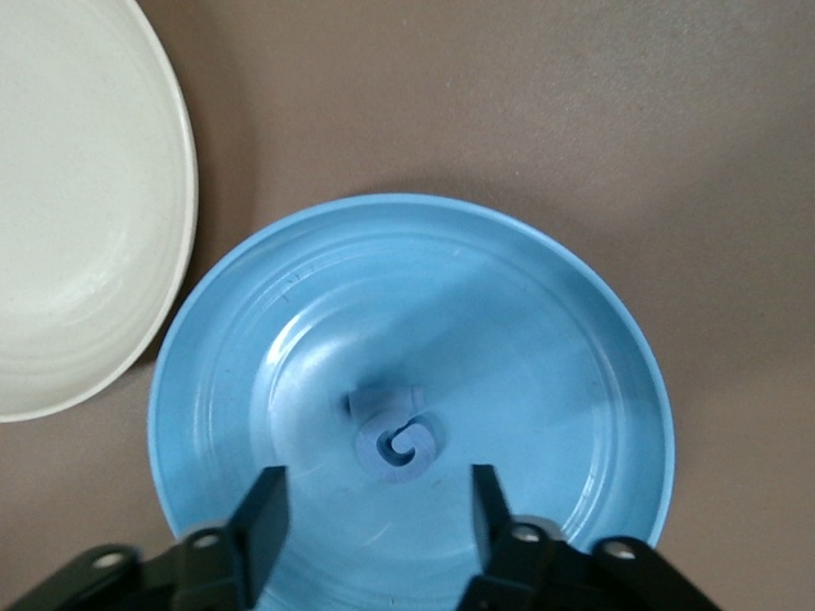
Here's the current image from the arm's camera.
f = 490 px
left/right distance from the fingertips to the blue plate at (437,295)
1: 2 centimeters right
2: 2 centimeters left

1: 2 centimeters right

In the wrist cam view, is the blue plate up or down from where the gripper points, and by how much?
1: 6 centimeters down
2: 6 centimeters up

2: 6 centimeters up

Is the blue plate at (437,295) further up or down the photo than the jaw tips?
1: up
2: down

1: up

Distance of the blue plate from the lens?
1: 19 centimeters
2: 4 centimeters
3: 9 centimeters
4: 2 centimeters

1: 19 centimeters

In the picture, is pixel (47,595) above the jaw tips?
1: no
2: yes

1: no

